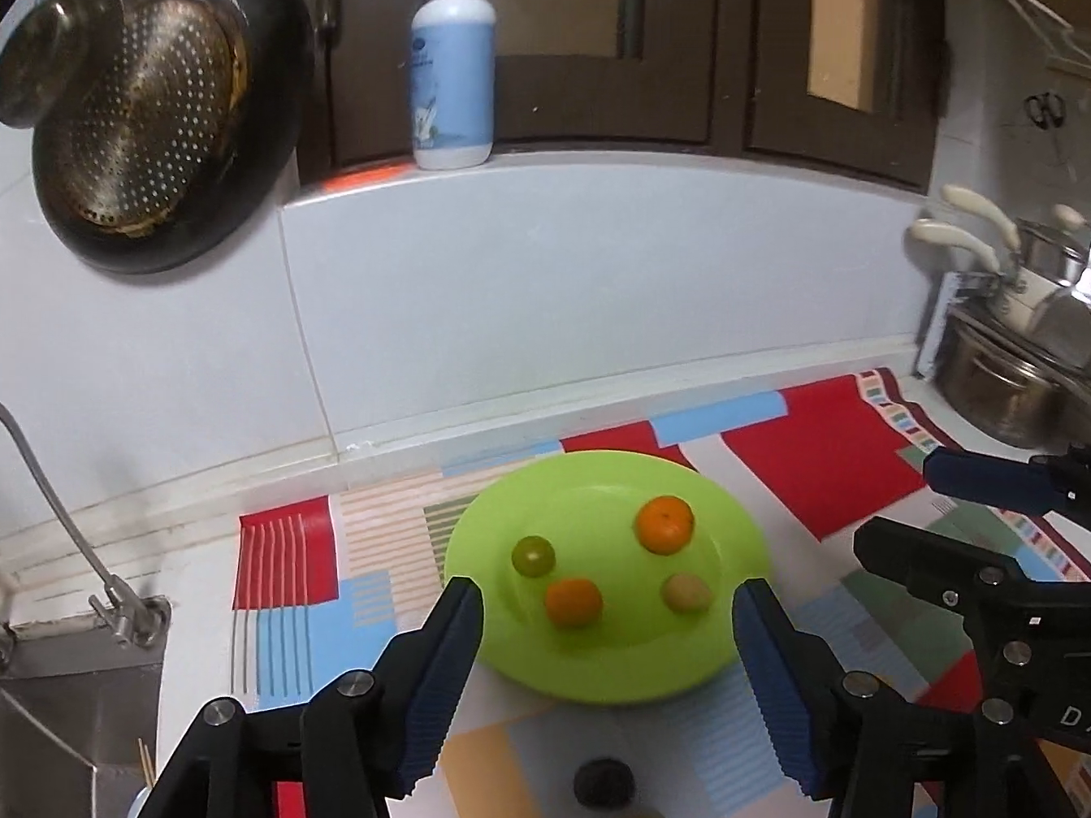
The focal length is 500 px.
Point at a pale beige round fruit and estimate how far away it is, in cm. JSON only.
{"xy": [687, 593], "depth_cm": 29.6}
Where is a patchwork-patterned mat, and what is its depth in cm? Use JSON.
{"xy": [825, 461], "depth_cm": 44.1}
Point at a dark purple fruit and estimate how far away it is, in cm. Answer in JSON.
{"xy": [603, 782], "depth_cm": 20.3}
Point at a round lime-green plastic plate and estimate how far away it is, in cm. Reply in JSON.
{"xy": [606, 668], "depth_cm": 26.8}
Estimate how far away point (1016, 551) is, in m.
0.348
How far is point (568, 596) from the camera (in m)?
0.286
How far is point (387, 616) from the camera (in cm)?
29.7
